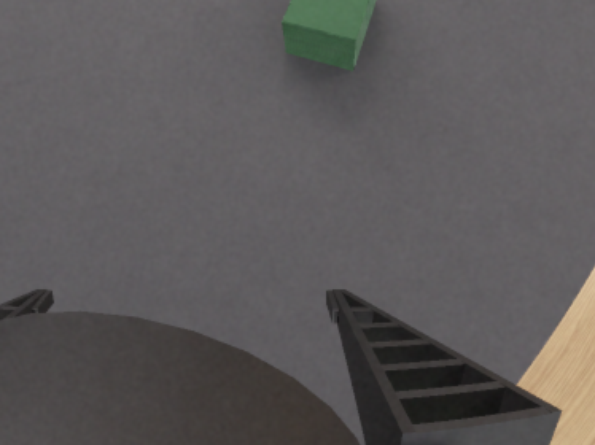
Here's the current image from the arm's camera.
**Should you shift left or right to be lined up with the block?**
Right

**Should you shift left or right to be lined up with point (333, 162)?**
Right

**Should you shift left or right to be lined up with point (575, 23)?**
Right

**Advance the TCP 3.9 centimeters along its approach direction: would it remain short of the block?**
Yes

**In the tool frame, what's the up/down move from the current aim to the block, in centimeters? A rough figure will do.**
Up: 10 centimeters

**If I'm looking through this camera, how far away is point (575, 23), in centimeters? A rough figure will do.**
22 centimeters

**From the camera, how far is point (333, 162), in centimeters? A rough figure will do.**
22 centimeters

